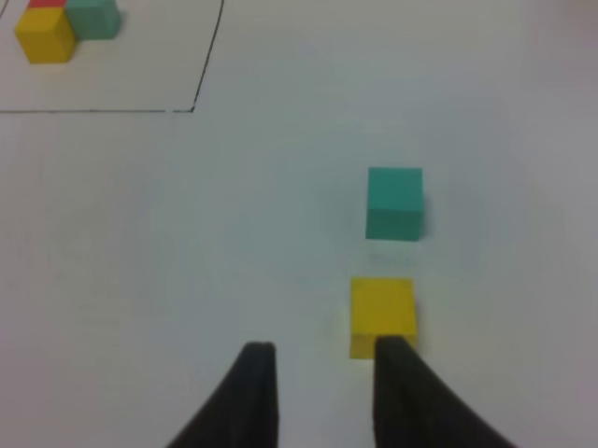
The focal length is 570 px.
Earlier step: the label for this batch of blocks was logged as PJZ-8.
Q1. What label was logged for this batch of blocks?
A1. PJZ-8

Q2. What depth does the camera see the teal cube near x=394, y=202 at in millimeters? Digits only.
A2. 409

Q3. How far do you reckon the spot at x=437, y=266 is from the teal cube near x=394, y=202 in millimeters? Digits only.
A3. 57

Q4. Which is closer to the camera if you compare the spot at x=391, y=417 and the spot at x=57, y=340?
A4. spot at x=391, y=417

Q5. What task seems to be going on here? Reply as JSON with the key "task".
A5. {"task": "picking up and sorting coloured blocks"}

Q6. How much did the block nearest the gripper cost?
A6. I can't tell its price from a photo.

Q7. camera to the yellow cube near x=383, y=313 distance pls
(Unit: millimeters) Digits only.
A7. 361

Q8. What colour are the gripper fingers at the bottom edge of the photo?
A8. Black

